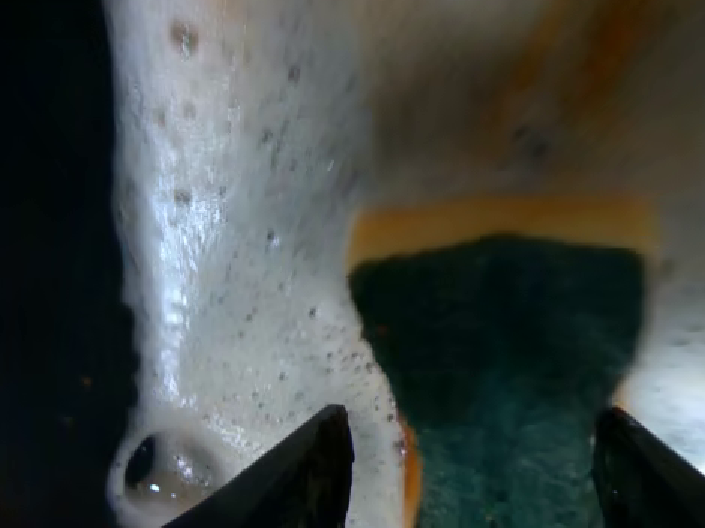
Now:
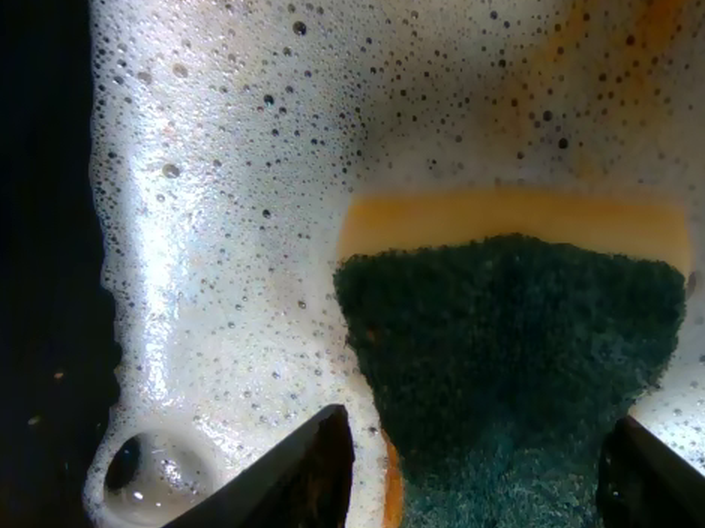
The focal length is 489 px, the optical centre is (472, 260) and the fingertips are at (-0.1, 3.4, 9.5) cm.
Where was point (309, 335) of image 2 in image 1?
[320, 339]
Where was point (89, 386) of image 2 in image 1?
[110, 390]
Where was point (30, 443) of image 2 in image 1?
[62, 440]
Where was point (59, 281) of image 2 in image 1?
[84, 298]
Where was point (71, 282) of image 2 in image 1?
[94, 298]
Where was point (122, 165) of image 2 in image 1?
[138, 196]
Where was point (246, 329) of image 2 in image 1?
[256, 337]
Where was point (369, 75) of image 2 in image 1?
[355, 111]
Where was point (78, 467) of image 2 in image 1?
[102, 462]
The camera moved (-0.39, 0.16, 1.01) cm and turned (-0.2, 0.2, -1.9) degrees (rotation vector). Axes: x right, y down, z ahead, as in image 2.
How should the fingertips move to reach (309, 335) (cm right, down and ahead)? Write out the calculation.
Same point in image 1: (320, 339)
Lens distortion: small
With the camera's turn undone = (320, 339) rotated by (0.2, -0.2, 1.9) degrees = (316, 332)
Parallax in x = 316 − 309 = 7 px, too small to triangulate
Estimated depth ≈ 10.0 cm
Right of the camera = (x − centre x) × depth / focal length = (309 − 472) × 10.0 / 489 = -3.3 cm
Down from the camera = (y − centre y) × depth / focal length = (335 − 260) × 10.0 / 489 = 1.5 cm
From the fingertips = (right, down, depth) − fingertips = (-3.3, 1.5, 10.0) − (-0.1, 3.4, 9.5) = (-3.2, -1.9, 0.5) cm
Between the fingers? maybe
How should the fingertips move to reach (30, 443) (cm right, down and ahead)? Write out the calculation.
Same point in image 1: (62, 440)
Lens distortion: small
With the camera's turn undone = (62, 440) rotated by (0.2, -0.2, 1.9) degrees = (54, 425)
Parallax in x = 54 − 30 = 24 px
Pixels from centre = 54 − 472 = -418 px
Depth = (focal length × move right − pixels from centre × move ahead) / parallax = (489 × (-0.39) − (-418) × 1.01) / 24 = (-190.71 − (-422.18)) / 24 = 231.47 / 24 = 9.6 cm
Right of the camera = (x − centre x) × depth / focal length = (30 − 472) × 9.6 / 489 = -8.7 cm
Down from the camera = (y − centre y) × depth / focal length = (443 − 260) × 9.6 / 489 = 3.6 cm
From the fingertips = (right, down, depth) − fingertips = (-8.7, 3.6, 9.6) − (-0.1, 3.4, 9.5) = (-8.6, 0.2, 0.1) cm
Between the fingers? no
